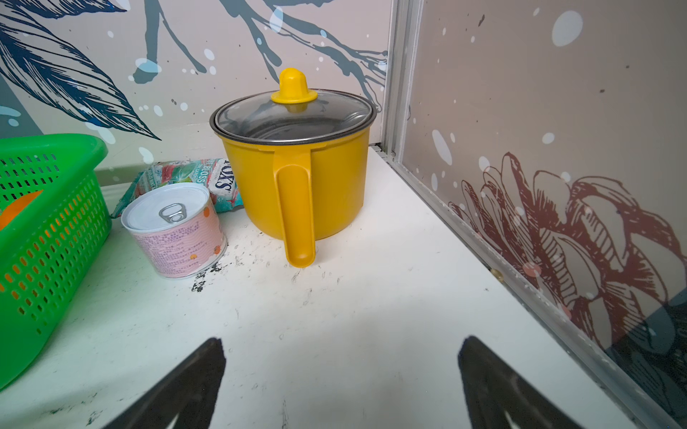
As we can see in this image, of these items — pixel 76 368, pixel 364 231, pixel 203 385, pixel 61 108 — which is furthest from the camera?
pixel 61 108

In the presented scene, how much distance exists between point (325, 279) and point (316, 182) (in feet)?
0.305

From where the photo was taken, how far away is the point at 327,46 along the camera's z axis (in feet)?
1.359

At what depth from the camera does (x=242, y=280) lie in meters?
0.244

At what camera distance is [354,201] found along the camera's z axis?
0.914 feet

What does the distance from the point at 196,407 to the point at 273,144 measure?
0.161m

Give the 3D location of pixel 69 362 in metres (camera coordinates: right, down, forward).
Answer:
(-0.212, 0.110, 0.187)

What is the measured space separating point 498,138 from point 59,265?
0.457 metres

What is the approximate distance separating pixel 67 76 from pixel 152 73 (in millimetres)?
105

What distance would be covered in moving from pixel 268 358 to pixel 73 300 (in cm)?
20.1

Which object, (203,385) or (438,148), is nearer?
(203,385)

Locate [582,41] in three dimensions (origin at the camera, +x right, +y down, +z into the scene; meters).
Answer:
(0.192, -0.127, 0.191)

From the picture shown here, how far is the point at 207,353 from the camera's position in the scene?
8.6cm

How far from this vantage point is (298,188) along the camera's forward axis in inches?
7.37

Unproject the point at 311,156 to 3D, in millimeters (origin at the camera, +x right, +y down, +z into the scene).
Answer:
(-26, -44, 207)

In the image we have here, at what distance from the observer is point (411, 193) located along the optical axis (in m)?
0.361

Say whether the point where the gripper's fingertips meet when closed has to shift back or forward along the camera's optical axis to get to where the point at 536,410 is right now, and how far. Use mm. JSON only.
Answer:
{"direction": "back", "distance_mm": 34}

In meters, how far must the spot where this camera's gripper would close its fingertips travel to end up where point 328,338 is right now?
0.116

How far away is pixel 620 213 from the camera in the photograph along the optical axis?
0.637 feet

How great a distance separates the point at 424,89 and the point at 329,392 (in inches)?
16.48

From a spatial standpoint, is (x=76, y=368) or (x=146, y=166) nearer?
(x=76, y=368)

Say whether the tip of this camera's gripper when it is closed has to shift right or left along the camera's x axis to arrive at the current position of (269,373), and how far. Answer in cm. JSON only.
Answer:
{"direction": "left", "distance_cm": 5.5}

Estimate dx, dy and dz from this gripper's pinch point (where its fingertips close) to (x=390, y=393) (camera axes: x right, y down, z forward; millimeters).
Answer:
(35, 70, 76)

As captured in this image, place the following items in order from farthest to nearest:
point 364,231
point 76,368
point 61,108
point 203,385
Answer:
point 61,108 > point 364,231 > point 76,368 > point 203,385

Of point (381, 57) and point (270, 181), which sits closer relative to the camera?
point (270, 181)

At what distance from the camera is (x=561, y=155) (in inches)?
8.86

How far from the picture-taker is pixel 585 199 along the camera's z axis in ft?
0.707
